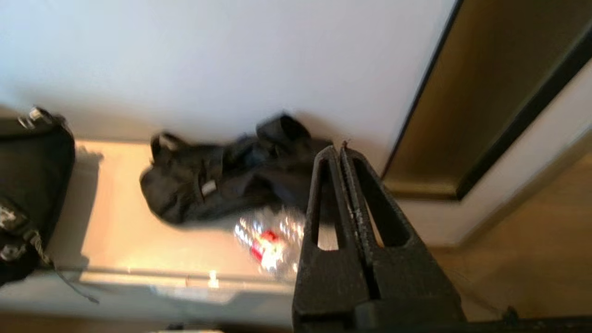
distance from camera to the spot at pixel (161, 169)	0.658 meters
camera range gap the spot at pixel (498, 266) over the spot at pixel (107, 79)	0.860 meters
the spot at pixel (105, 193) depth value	0.725 meters
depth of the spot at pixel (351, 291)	0.070 meters
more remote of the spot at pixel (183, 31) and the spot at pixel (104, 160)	the spot at pixel (104, 160)
